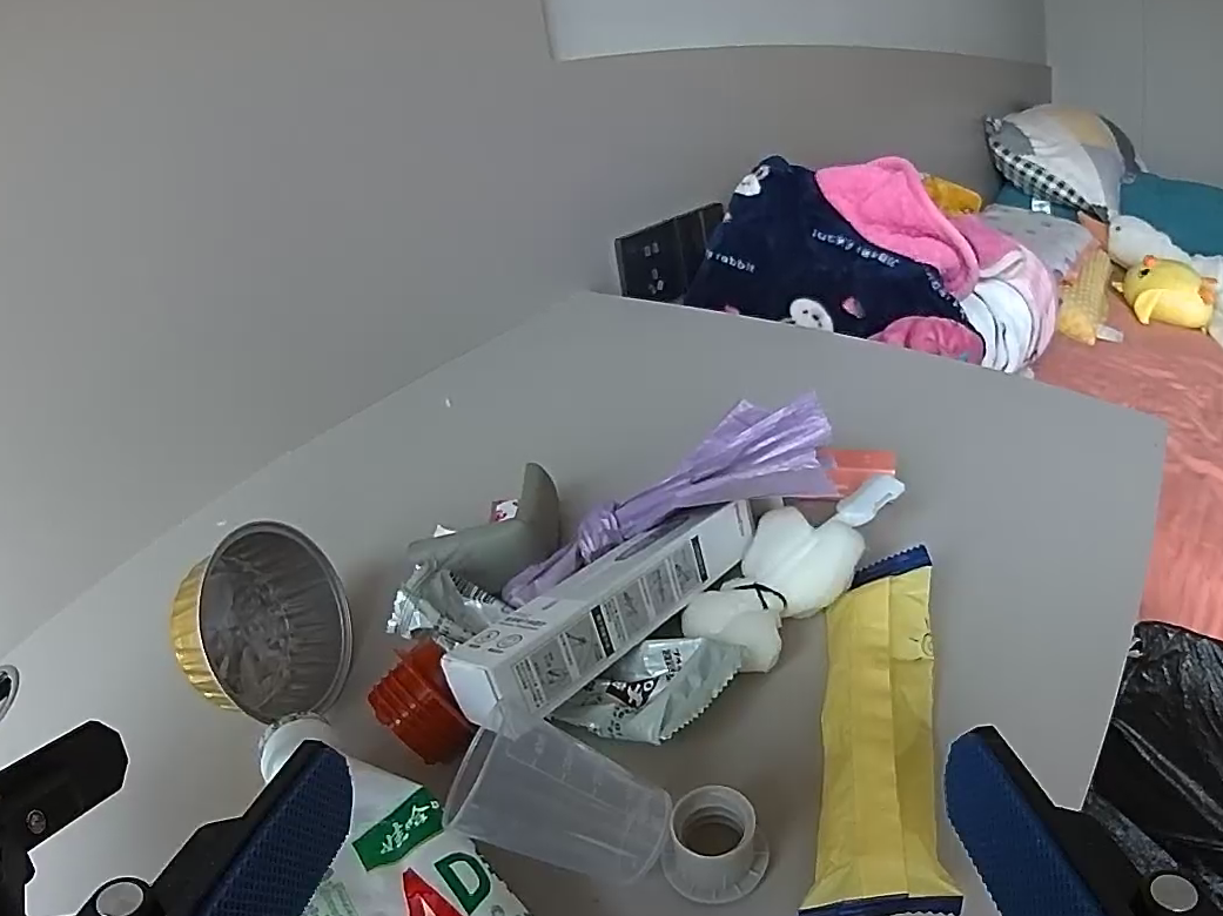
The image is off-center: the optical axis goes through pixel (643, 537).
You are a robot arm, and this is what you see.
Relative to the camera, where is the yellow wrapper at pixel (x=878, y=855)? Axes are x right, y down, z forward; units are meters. (0.062, 0.086, 0.176)
